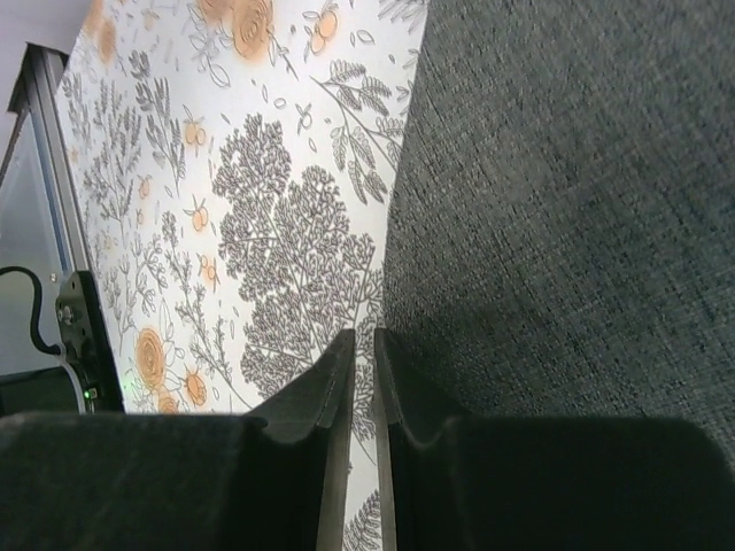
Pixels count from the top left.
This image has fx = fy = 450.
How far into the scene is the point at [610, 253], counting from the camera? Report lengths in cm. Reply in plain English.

Its depth is about 10.4 centimetres.

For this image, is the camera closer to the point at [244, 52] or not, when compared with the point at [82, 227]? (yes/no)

Yes.

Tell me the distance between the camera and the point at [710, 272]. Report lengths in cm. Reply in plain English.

9.4 centimetres.

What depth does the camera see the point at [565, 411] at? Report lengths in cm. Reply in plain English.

Close to 11.3 centimetres.

